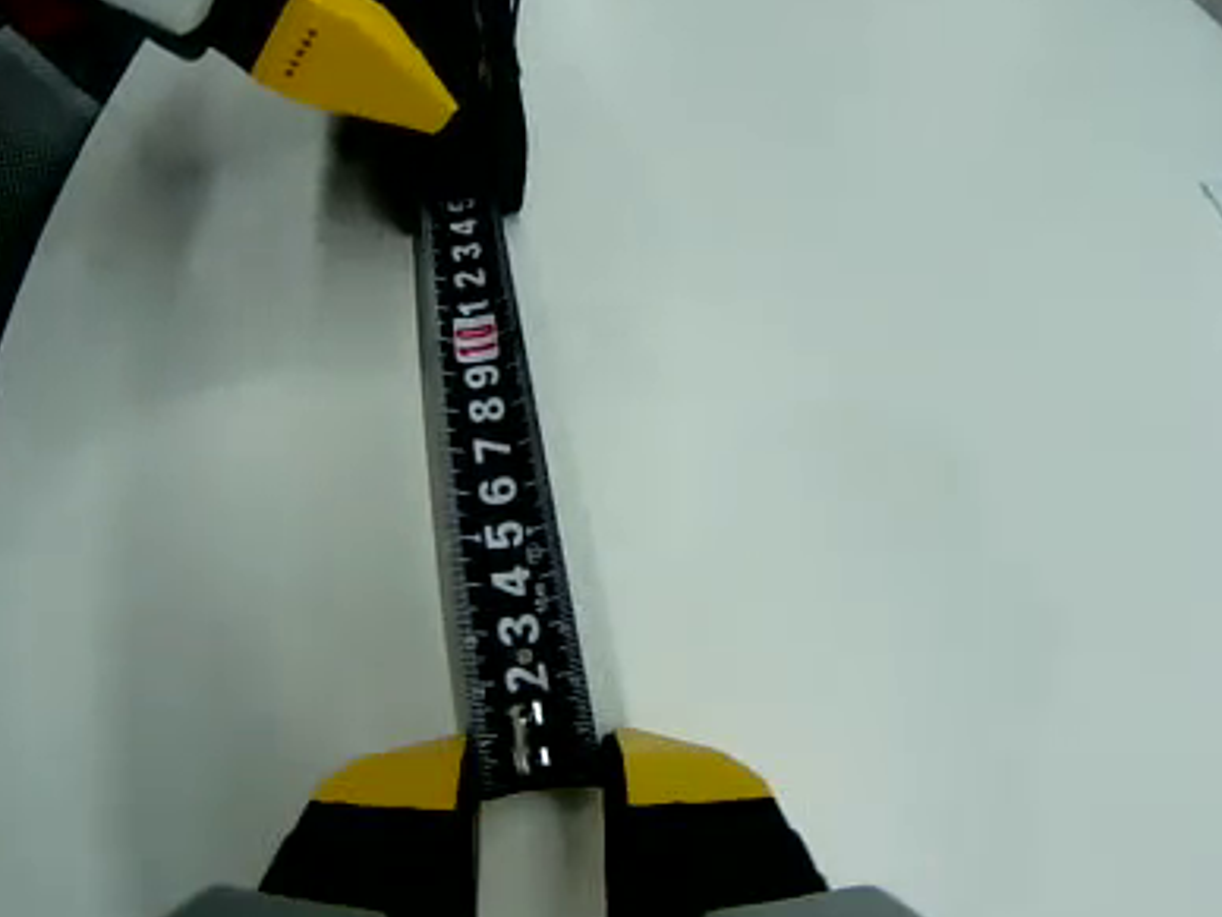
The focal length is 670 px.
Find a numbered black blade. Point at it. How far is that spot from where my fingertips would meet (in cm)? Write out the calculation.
Where the fingertips would meet: at (565, 725), depth ≈ 12.5 cm
Numbered black blade: at (530, 729), depth ≈ 11.1 cm
Ahead = object depth − fingertip depth = 11.1 − 12.5 = -1.4 cm
Right of the fingertips ≈ -0.7 cm
Down from the fingertips ≈ -0.6 cm
Straight-line distance = √(ahead² + right² + down²) = √((-1.4)² + (-0.7)² + (-0.6)²) = 1.7 cm
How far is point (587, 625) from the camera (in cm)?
13.7
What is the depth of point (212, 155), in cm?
22.9
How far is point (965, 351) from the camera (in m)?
0.165
